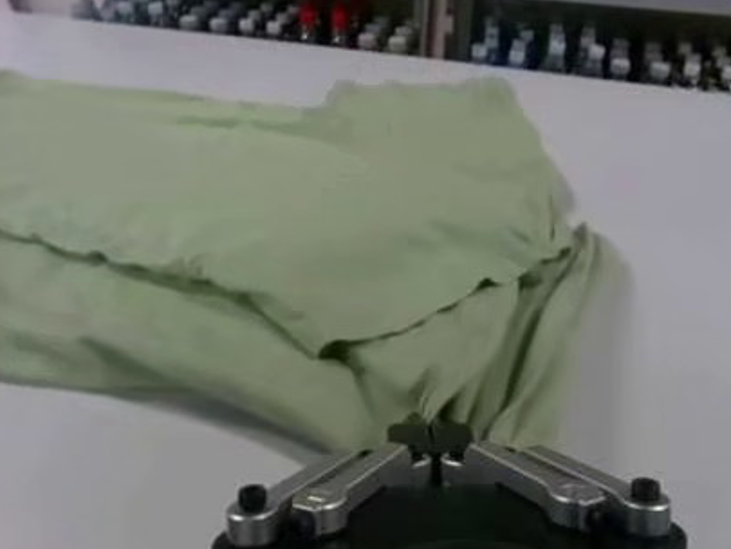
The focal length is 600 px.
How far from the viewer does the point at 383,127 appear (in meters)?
0.51

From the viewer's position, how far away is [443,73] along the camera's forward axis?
60.6 centimetres

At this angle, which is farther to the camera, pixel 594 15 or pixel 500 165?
pixel 594 15

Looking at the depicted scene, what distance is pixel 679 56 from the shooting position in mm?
1264

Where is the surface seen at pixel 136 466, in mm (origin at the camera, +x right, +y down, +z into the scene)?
(-100, 84, 266)

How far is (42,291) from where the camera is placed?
13.88 inches

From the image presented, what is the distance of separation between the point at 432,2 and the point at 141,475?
1129 mm

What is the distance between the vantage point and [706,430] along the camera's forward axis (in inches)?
10.65

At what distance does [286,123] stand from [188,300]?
0.22 meters

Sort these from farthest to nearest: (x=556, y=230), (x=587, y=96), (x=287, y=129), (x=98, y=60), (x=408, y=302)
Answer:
(x=98, y=60), (x=587, y=96), (x=287, y=129), (x=556, y=230), (x=408, y=302)

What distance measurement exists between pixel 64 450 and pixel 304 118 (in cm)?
33.6

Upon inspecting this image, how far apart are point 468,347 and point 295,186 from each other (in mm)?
196

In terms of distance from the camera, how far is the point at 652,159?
1.547 ft

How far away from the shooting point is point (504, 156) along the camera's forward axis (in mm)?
470

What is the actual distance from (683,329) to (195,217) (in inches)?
12.14

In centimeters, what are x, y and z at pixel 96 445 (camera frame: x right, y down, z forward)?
(-12.0, 7.7, 27.5)

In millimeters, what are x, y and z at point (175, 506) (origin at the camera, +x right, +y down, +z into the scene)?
(-78, 96, 250)

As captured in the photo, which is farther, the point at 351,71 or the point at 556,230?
the point at 351,71

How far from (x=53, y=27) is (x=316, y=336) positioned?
606mm

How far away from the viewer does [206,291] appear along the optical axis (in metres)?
0.35

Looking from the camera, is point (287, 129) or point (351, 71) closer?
point (287, 129)

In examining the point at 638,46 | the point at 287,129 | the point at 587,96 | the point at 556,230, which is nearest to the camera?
the point at 556,230

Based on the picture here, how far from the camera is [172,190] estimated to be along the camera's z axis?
1.426ft
